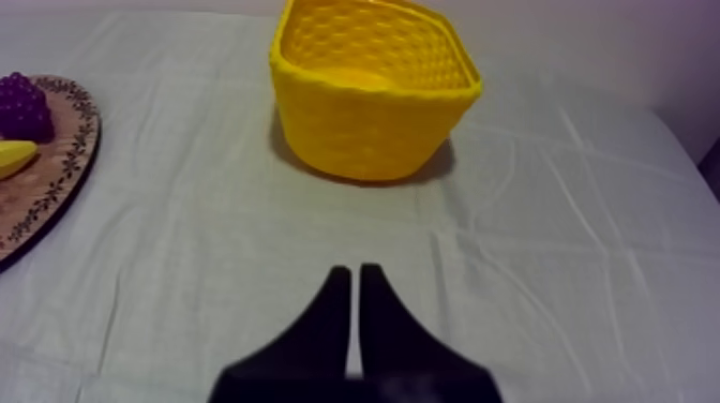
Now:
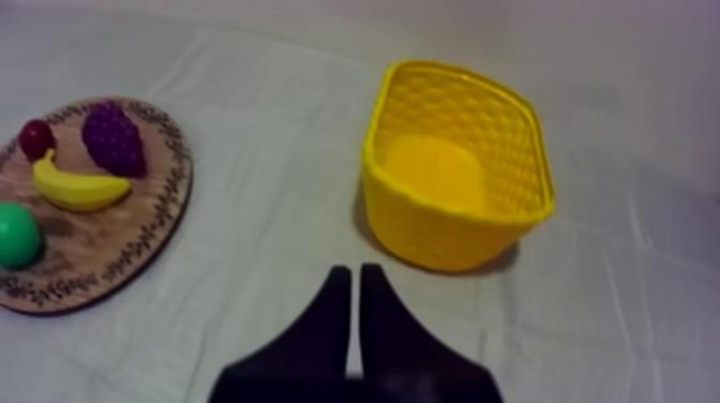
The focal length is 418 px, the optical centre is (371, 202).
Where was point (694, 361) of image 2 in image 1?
[670, 253]
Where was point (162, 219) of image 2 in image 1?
[70, 171]
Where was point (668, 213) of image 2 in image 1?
[604, 123]
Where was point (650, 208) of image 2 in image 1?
[585, 119]
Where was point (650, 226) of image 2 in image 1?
[589, 134]
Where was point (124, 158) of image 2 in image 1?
[31, 119]
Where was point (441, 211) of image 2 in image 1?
[359, 91]
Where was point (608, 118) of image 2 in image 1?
[524, 41]
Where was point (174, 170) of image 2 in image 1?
[81, 127]
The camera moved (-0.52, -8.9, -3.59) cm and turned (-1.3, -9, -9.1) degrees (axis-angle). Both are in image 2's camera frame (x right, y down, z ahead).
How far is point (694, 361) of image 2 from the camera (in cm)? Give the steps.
Match in image 1: (670, 253)
Lens distortion: too large to triangulate
Depth by eye ~ 38.5 cm
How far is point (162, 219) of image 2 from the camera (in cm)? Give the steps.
Match in image 1: (70, 171)
Lens distortion: too large to triangulate
Depth by eye ~ 37.1 cm
